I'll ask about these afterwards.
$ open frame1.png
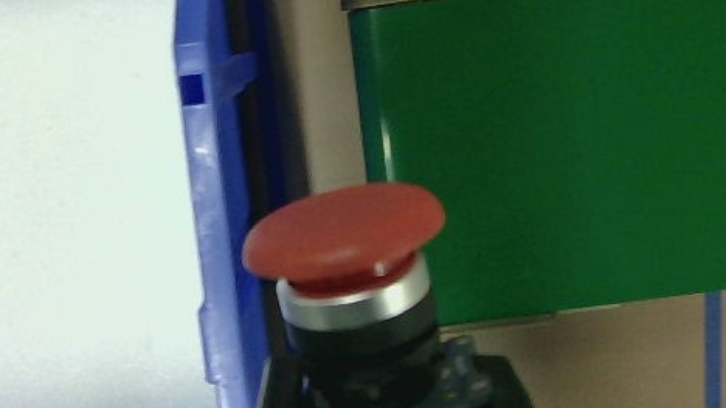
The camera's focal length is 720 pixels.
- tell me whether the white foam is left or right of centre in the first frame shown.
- Left
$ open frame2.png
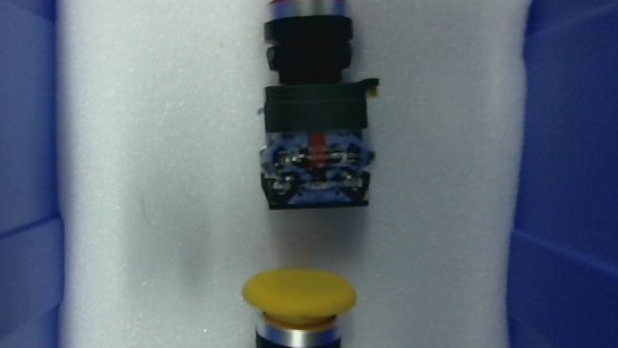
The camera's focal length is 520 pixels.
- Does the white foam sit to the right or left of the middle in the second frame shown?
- Left
